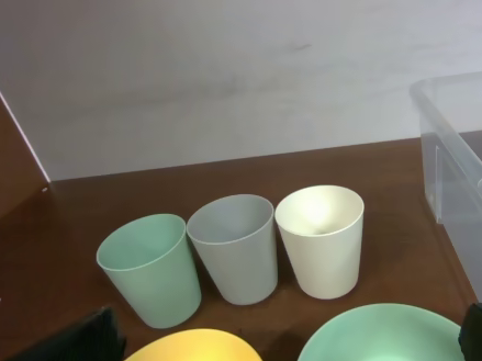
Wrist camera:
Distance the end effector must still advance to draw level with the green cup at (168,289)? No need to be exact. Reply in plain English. Looking down the gripper's axis, the fingertips are behind the green cup at (168,289) by 16 cm.
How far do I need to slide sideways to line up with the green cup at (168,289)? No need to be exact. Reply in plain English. The lateral shift required before the jaws line up with the green cup at (168,289) is 11 cm left.
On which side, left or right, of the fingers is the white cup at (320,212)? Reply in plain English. With the gripper as reference, the white cup at (320,212) sits to the right.
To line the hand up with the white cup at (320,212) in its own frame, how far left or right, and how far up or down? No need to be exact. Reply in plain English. The sideways and vertical offset from the gripper's axis to the white cup at (320,212) is 2 cm right and 9 cm down.
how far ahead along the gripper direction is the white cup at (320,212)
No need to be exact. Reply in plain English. Ignoring sideways offset, the white cup at (320,212) is ahead of the fingertips along the approach axis by 23 cm.
